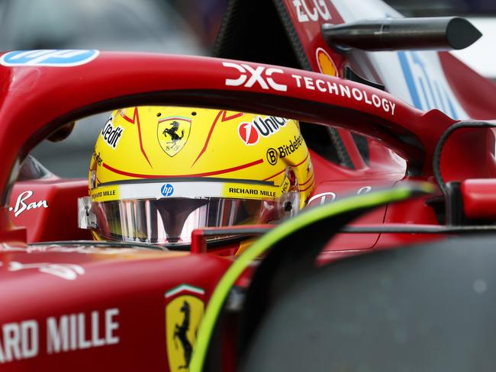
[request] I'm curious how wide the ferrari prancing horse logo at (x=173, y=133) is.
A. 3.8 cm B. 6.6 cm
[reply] A.
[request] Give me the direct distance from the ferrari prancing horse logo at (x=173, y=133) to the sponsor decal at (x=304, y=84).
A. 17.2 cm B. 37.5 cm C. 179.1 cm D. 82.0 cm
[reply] B.
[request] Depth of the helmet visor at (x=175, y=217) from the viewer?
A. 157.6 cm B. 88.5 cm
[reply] A.
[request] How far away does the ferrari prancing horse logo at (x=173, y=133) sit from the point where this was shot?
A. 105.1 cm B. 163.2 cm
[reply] B.
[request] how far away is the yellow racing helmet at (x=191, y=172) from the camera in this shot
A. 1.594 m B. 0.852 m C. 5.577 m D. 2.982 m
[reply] A.
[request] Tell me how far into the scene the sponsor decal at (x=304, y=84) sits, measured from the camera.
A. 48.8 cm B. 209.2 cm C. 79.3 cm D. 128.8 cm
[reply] D.
